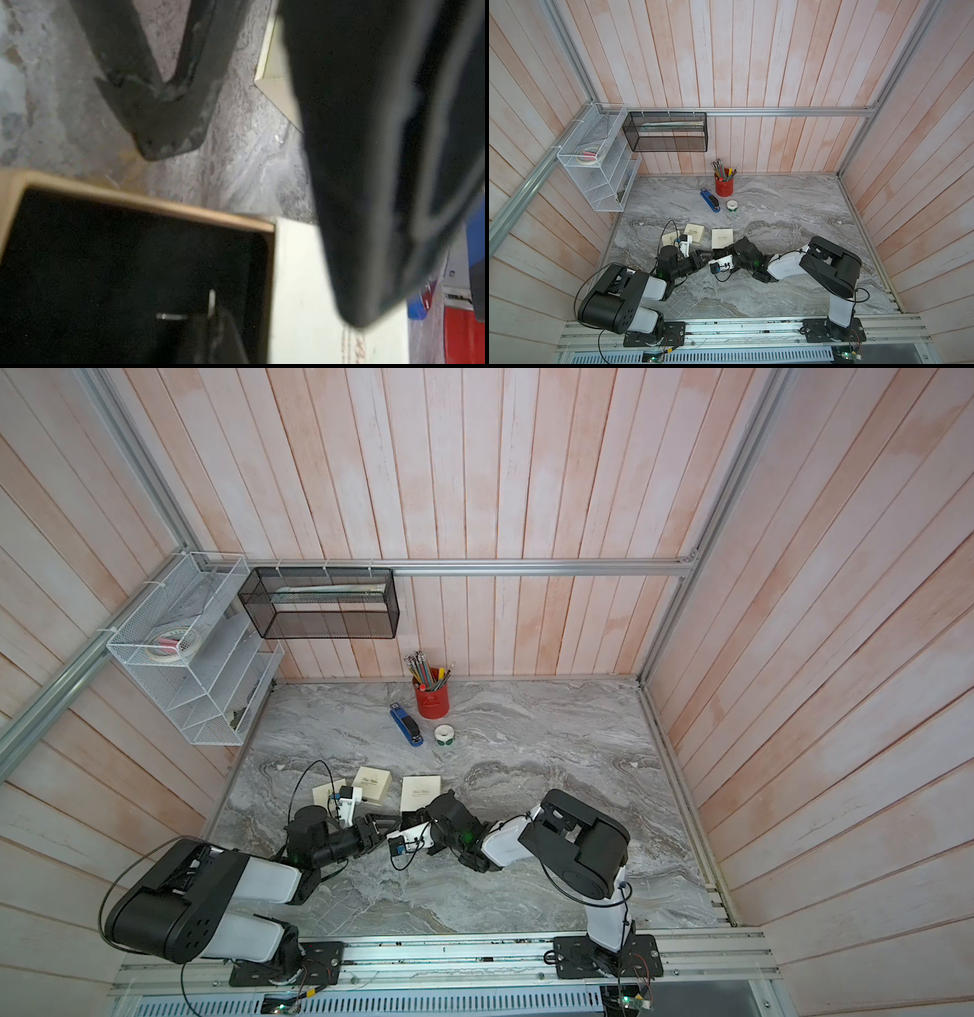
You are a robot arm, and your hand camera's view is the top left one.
hey which is further back, the spot at (267, 184) or the spot at (194, 336)
The spot at (267, 184).
Answer this for the image: the spot at (39, 149) closer to the camera than the spot at (247, 147)? Reply YES or NO.
YES.
What depth does the camera see the spot at (278, 177) at?
178 mm.
Looking at this photo, what's the depth of the spot at (55, 63)?
97 mm.
